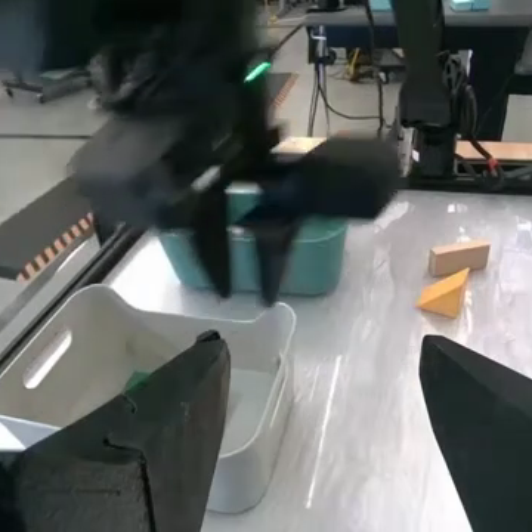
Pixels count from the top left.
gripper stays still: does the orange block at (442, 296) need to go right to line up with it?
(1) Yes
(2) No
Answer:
2
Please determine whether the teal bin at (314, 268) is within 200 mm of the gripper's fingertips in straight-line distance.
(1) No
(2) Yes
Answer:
1
